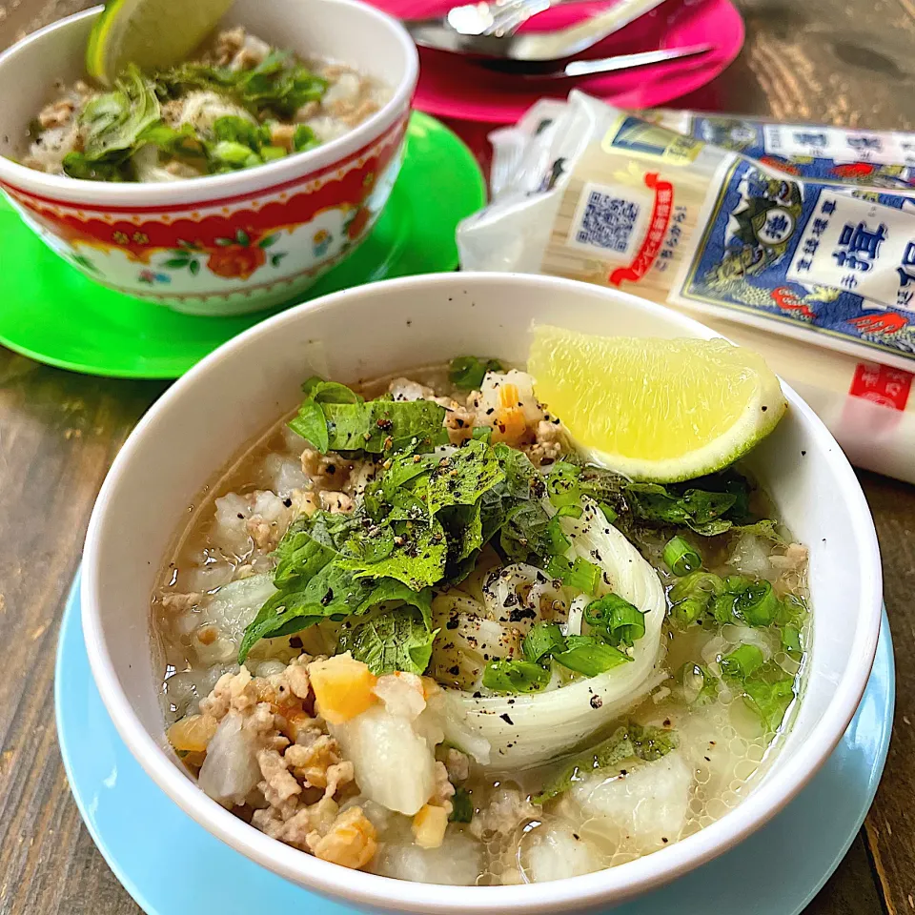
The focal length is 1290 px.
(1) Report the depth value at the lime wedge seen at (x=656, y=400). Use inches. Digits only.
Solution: 9.2
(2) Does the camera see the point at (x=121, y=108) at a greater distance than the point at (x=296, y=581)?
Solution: yes
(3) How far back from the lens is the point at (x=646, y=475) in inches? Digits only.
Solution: 9.1
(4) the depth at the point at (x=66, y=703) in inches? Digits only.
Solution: 9.0
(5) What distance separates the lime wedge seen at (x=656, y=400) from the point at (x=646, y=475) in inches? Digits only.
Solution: 0.5
